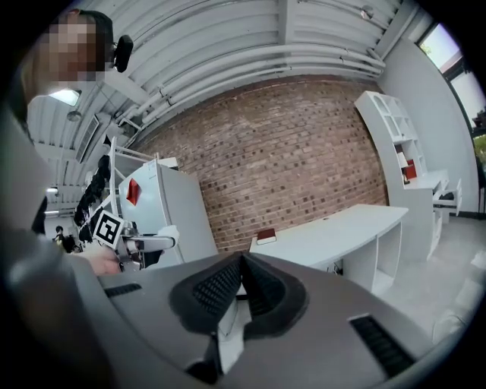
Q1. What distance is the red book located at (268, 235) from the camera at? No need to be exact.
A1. 92 cm

